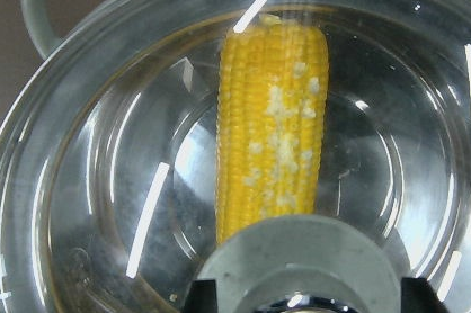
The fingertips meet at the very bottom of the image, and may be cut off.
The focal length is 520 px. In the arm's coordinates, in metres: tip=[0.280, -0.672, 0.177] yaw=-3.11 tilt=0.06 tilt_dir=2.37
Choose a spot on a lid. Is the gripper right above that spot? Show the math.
Lid: pixel (459, 159)
Where the gripper would land: (308, 307)
Offset right in the image ≈ 0.089 m
Offset up in the image ≈ 0.019 m
Image right, in the arm's axes = (cos(yaw), sin(yaw)) = (cos(-3.11), sin(-3.11)) = (-1.000, -0.032)
Image up, in the arm's axes = (-sin(yaw), cos(yaw)) = (0.032, -1.000)
Move = offset right × image right + offset up × image up = 0.089 × (-1.000, -0.032) + 0.019 × (0.032, -1.000) = (-0.088, -0.022) m
Goal = tip + move = (0.280, -0.672) + (-0.088, -0.022) = (0.192, -0.694) m
Length of the move = √((-0.088)² + (-0.022)²) = 0.091 m
Lined up (within 0.02 m)? 0.091 ≥ 0.02, so no
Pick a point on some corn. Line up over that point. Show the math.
Corn: pixel (273, 66)
Where the gripper would land: (308, 307)
Offset right in the image ≈ -0.006 m
Offset up in the image ≈ 0.070 m
Image right, in the arm's axes = (cos(yaw), sin(yaw)) = (cos(-3.11), sin(-3.11)) = (-1.000, -0.032)
Image up, in the arm's axes = (-sin(yaw), cos(yaw)) = (0.032, -1.000)
Move = offset right × image right + offset up × image up = -0.006 × (-1.000, -0.032) + 0.070 × (0.032, -1.000) = (0.008, -0.070) m
Goal = tip + move = (0.280, -0.672) + (0.008, -0.070) = (0.288, -0.742) m
Length of the move = √(0.008² + (-0.070)²) = 0.070 m
Lined up to begin with (within 0.02 m)? 0.070 ≥ 0.02, so no
